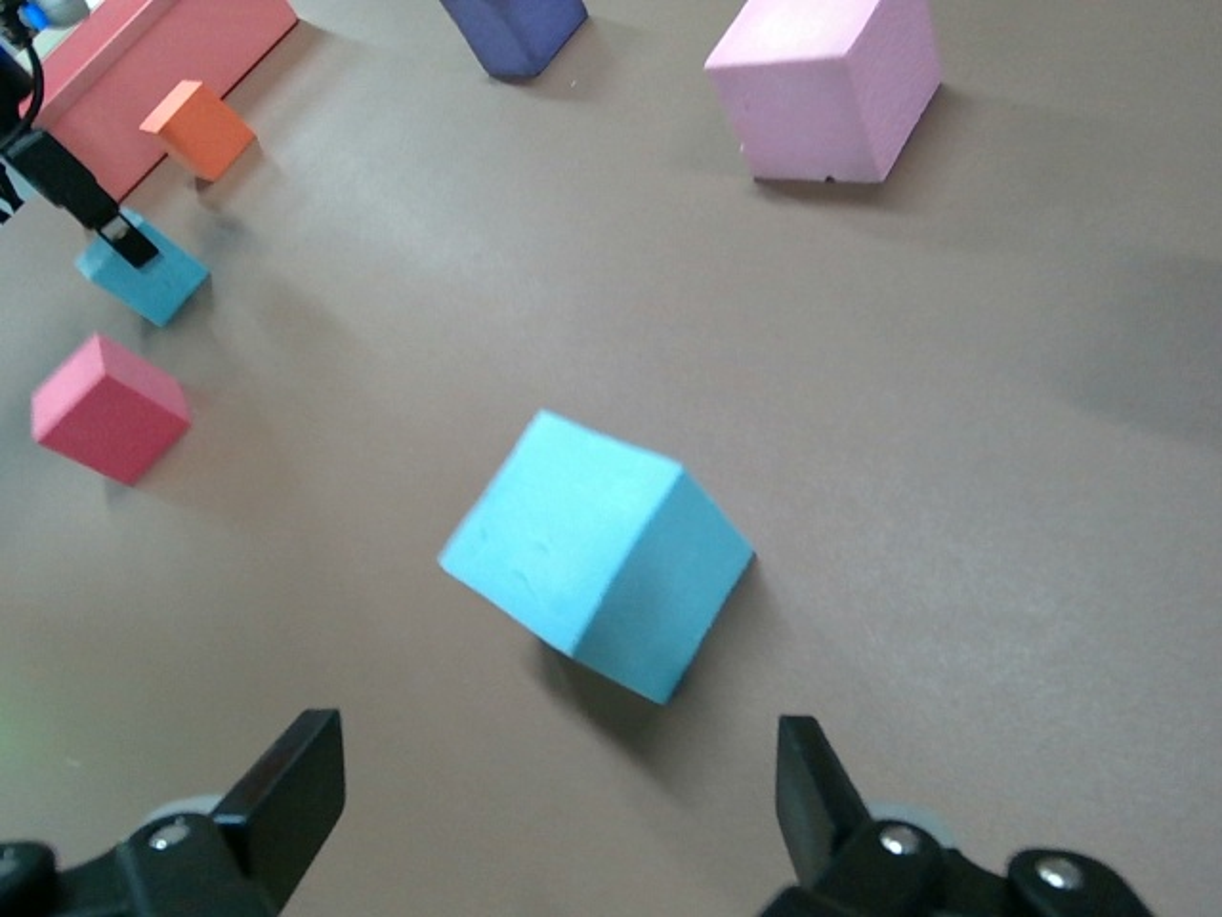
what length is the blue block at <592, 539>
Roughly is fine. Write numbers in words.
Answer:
Three inches.
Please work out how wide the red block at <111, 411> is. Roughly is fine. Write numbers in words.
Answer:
Three inches.
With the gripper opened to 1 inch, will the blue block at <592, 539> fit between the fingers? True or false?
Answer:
False.
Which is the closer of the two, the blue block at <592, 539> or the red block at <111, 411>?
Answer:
The blue block.
